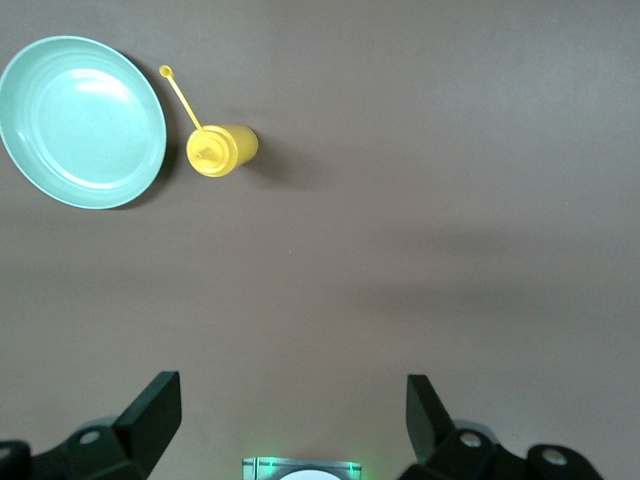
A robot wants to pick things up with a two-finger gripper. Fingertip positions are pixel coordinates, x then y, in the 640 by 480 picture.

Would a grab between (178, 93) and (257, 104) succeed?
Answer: No

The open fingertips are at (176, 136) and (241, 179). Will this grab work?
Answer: Yes

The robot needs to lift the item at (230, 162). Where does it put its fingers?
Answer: [[179, 142], [247, 150]]

